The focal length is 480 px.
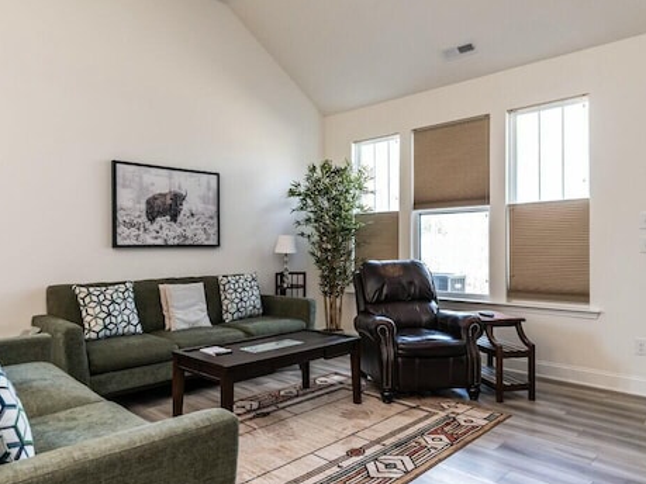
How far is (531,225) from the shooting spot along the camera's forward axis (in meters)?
4.39

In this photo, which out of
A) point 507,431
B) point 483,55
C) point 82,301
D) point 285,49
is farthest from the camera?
point 285,49

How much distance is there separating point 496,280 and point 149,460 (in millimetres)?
3877

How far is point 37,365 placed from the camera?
2707mm

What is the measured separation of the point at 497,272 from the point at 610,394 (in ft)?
4.25

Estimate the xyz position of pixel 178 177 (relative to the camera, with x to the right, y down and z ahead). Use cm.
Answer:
(-139, -62, 454)

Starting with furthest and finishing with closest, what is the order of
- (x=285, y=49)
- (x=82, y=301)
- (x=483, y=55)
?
(x=285, y=49) > (x=483, y=55) > (x=82, y=301)

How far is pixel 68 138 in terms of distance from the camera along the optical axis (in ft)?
12.7

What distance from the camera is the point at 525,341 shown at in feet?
12.1

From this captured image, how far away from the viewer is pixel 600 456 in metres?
2.72

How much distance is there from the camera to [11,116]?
356cm

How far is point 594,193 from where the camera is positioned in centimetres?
403

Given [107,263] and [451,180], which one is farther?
[451,180]

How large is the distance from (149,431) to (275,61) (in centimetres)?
490

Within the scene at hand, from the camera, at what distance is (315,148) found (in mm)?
6009

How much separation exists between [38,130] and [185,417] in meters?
3.22

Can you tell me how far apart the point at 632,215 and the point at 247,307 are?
3.35 metres

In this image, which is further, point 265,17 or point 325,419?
point 265,17

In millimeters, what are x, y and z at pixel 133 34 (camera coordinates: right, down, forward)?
(-1719, -1877, 4239)

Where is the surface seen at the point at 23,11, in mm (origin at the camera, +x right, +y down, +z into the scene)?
(-2322, -1783, 3591)

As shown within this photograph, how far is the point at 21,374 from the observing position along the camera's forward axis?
2.46m

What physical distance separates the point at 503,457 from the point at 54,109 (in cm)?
402

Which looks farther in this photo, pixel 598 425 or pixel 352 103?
pixel 352 103
